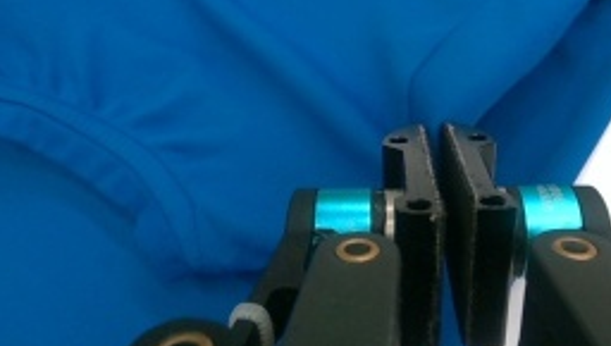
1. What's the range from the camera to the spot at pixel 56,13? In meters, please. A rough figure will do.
It's 0.22m away.
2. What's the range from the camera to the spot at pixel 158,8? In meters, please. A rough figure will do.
It's 0.22m away.
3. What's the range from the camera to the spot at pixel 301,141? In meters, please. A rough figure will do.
It's 0.18m away.
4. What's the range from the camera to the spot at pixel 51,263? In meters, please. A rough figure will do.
It's 0.19m away.
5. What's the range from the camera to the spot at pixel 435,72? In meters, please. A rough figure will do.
It's 0.16m away.
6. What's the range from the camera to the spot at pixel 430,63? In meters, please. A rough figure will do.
It's 0.17m away.
